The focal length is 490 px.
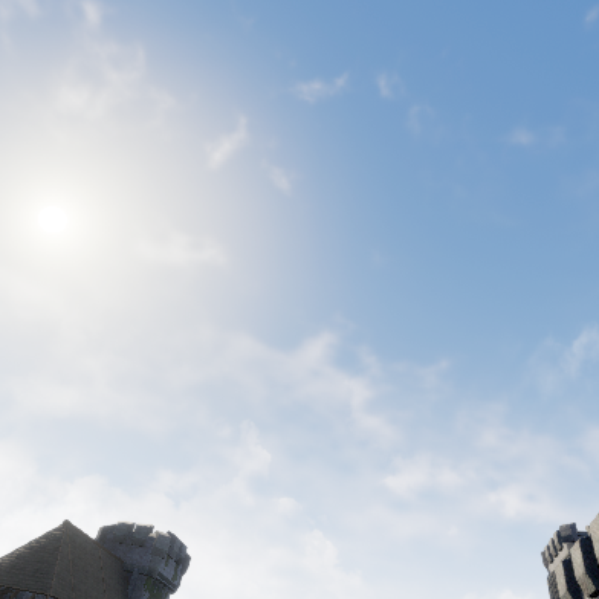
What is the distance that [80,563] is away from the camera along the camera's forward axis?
3857 cm

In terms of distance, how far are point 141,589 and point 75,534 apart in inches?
419

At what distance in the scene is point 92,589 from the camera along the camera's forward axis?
3884 centimetres

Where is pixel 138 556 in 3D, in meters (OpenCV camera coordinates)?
(-16.12, 25.23, 47.58)

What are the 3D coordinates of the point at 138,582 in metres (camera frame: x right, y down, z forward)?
(-15.71, 27.07, 46.43)

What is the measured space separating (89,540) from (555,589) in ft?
118

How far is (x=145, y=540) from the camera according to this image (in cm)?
4837

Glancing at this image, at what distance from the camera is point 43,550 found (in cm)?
3609

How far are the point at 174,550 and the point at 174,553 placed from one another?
46cm

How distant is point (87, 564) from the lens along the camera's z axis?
39.8 metres

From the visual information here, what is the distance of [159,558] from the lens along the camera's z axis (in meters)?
47.6

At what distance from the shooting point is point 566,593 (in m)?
22.7

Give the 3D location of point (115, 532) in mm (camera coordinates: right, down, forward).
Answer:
(-18944, 23572, 48898)

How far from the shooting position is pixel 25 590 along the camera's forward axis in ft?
107

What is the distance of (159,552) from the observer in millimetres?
47674
